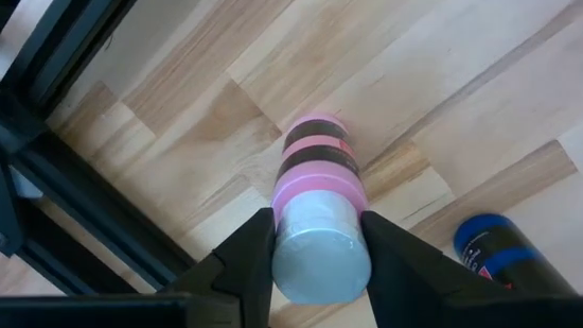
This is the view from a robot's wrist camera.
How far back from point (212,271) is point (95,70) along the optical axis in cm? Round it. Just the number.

11

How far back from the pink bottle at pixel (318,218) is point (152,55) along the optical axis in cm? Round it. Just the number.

8

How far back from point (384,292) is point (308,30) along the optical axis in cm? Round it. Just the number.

8

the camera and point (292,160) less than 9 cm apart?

No.

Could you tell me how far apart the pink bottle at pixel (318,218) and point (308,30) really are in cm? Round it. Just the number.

11

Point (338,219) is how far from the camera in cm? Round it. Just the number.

9

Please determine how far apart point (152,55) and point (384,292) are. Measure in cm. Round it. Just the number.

16

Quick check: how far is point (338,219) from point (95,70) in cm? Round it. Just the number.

16

